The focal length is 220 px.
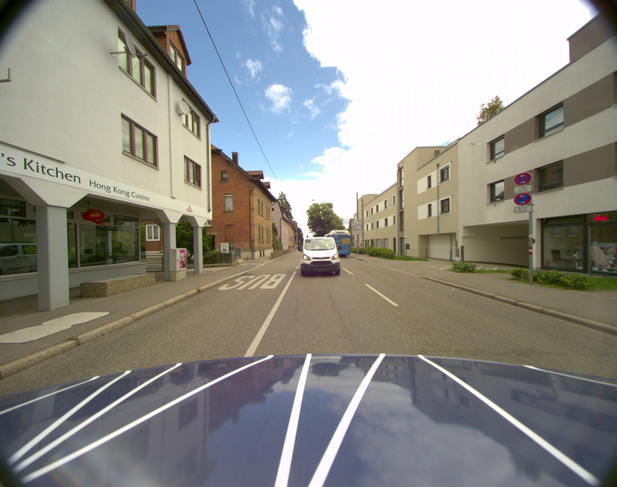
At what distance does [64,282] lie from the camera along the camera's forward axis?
5.49 metres

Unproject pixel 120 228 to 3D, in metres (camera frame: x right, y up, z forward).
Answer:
(-8.81, 0.81, 10.10)

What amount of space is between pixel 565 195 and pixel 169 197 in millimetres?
18054

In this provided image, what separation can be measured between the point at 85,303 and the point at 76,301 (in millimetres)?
510

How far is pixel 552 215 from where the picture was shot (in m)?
10.6

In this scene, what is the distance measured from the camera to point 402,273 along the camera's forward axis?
1241 centimetres

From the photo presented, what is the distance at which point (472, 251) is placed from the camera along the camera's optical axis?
17.0 meters

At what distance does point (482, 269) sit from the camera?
13473 millimetres

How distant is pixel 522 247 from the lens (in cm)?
1671

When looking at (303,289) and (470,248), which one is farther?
(470,248)

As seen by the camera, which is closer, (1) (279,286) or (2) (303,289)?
(2) (303,289)

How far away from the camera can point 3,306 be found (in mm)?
6044

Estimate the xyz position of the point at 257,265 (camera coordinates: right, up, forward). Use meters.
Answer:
(-4.41, -1.61, 18.36)

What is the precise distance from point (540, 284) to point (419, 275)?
14.2 feet

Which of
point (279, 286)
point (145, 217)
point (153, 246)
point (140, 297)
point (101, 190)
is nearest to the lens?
point (101, 190)

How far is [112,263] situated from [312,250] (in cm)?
920

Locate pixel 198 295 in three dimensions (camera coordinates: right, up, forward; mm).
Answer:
(-3885, -1726, 7546)

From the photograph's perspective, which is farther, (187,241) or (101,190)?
(187,241)

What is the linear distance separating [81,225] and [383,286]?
39.2 feet

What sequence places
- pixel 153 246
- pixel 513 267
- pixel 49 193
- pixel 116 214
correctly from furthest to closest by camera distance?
pixel 153 246 → pixel 513 267 → pixel 116 214 → pixel 49 193

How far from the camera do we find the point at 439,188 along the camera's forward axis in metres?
20.1

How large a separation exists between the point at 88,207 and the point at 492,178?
2095 cm

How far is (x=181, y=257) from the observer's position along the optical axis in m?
9.64
